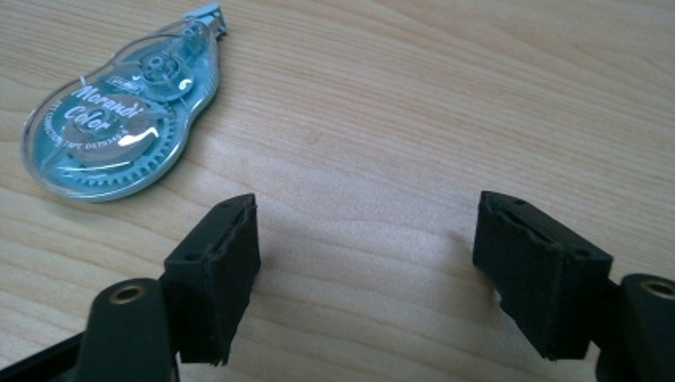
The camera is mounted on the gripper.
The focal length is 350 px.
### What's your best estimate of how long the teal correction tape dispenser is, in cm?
Looks like 7.2 centimetres.

